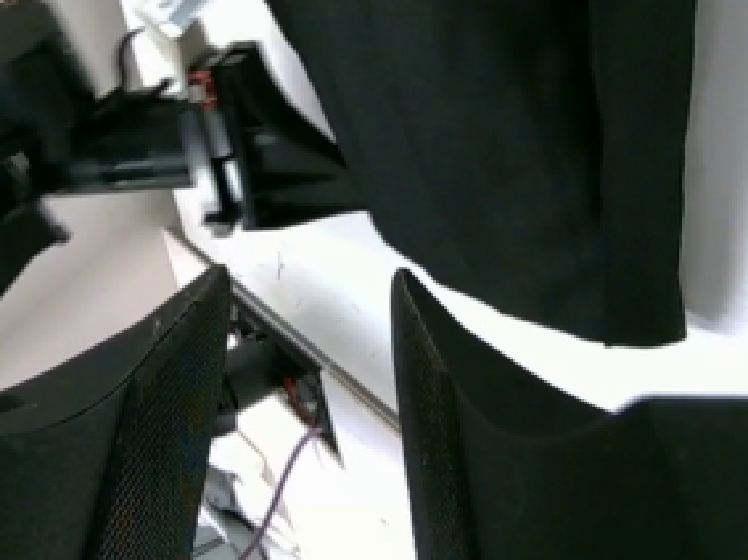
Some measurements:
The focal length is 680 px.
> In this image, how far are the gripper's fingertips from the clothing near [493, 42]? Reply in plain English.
Straight-line range from the fingertips to the clothing near [493, 42]: 13.5 centimetres.
